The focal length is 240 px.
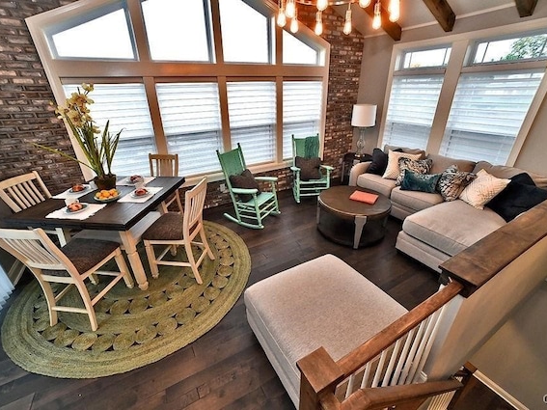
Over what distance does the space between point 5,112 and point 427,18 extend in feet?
16.7

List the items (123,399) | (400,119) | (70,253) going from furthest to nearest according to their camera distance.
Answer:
(400,119), (70,253), (123,399)

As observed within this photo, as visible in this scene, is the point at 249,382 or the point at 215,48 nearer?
the point at 249,382

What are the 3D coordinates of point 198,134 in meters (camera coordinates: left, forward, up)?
(1.08, 3.42, 1.01)

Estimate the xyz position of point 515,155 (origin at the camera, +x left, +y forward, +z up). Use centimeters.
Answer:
(-290, 288, 59)

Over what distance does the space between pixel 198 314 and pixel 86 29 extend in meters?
3.19

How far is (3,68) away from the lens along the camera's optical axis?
2.20 meters

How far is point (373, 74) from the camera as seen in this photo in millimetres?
4195

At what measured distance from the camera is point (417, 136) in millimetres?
3876

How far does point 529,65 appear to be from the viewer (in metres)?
2.62

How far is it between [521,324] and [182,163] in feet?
14.4

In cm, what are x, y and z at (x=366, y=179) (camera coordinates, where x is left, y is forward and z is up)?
(-141, 366, 38)

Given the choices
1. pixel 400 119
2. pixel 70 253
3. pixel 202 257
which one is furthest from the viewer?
pixel 400 119

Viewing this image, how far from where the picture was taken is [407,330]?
2.85ft

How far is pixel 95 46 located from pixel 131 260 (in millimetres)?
2419

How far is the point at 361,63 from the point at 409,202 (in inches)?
111

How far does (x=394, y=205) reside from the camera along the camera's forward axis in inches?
131

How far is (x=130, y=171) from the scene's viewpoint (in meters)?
3.15

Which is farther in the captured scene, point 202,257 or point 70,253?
point 202,257

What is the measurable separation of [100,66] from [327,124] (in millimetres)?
3449

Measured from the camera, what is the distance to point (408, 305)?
210cm

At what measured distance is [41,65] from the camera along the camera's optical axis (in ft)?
7.72

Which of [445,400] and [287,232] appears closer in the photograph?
[445,400]
